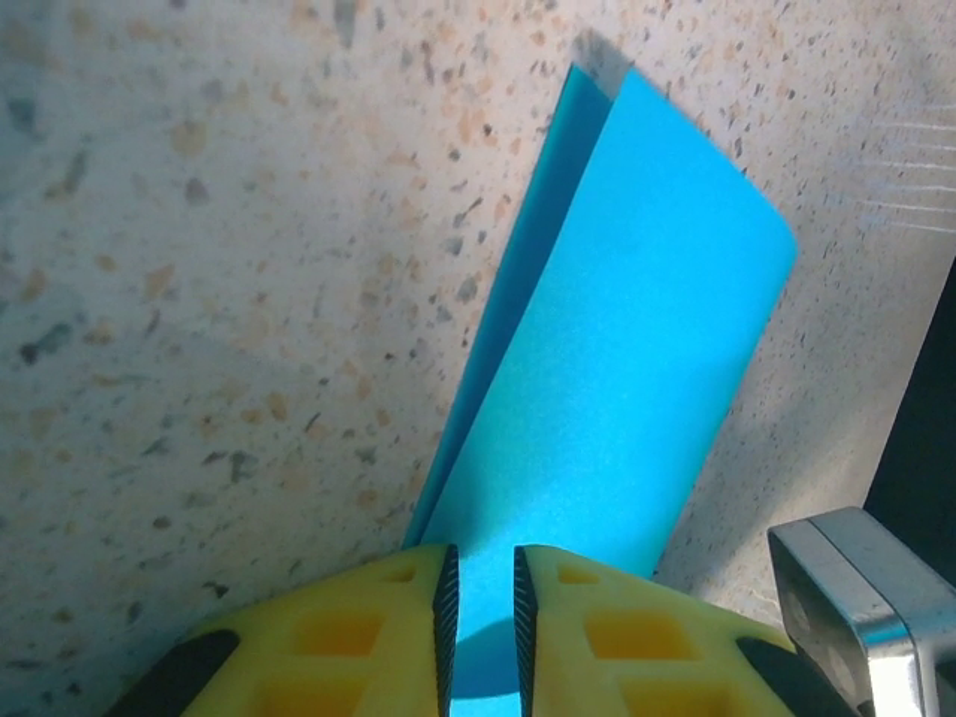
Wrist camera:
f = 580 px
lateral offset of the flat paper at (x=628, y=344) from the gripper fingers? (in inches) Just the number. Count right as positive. +1.0
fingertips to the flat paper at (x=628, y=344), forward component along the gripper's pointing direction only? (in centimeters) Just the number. 3.3
